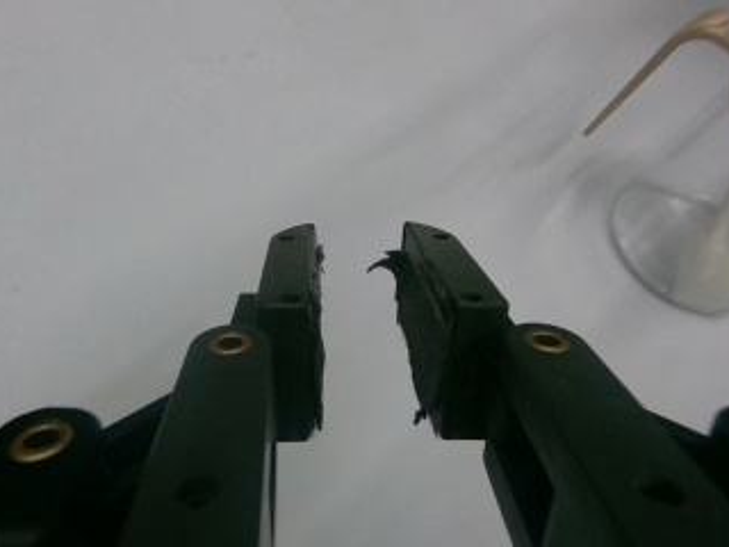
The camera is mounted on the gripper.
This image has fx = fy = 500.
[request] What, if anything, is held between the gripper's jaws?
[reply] Nothing
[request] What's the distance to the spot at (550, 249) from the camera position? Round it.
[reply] The depth is 24 cm.
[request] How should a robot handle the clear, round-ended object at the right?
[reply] Gently, with a light grip
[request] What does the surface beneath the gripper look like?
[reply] It is a plain, whitish surface.
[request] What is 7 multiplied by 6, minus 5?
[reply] 37
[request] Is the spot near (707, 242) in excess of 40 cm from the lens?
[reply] No
